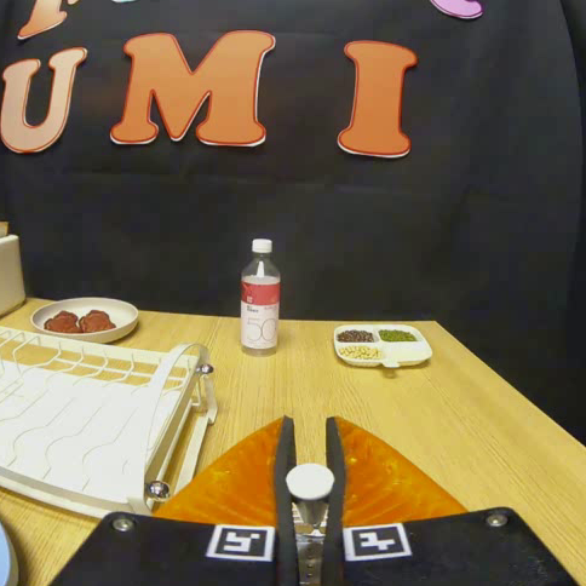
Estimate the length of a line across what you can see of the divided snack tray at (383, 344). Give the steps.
True size: about 15.0 cm
Edges: (333, 346), (430, 346)
Size in pixels = 430 - 333 = 97 px
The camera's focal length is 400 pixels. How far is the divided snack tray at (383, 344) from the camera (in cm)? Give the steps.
Distance from the camera = focal length * true size / size in pixels = 400 * 15.0 / 97 = 61.9 cm
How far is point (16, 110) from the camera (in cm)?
73.1
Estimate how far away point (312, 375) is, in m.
0.513
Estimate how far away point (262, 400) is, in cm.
44.5
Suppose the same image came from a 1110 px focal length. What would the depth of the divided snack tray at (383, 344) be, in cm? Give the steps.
Distance from the camera = focal length * true size / size in pixels = 1110 * 15.0 / 97 = 171.6 cm
